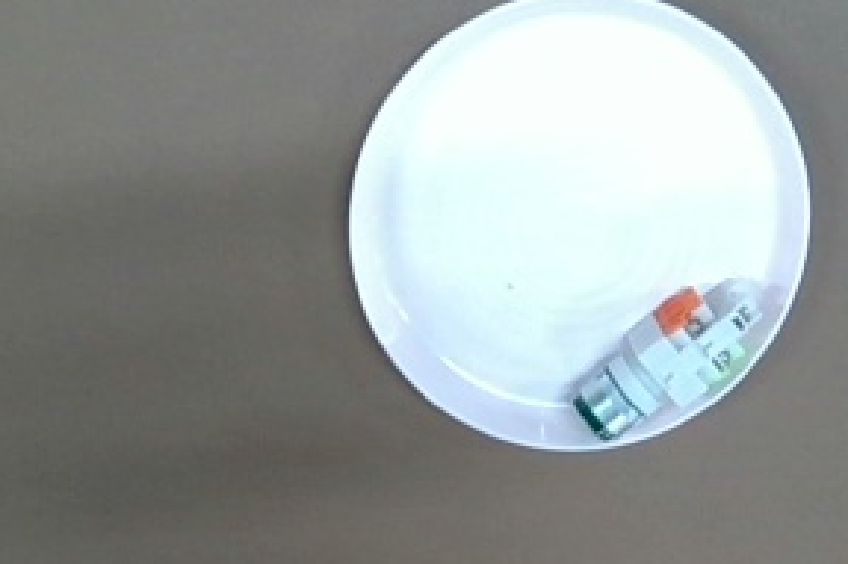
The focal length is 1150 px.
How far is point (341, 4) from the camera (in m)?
0.446
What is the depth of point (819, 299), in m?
0.485
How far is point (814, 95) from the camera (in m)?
0.456
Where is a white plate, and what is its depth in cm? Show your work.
Position in the image: (583, 157)
Opposite edges: (350, 221), (808, 221)
Span in pixels = 808 - 350 = 458 px
Real span ≈ 18.5 cm
Distance = focal length × real span / span in pixels = 1150 × 18.5 / 458 = 46.5 cm
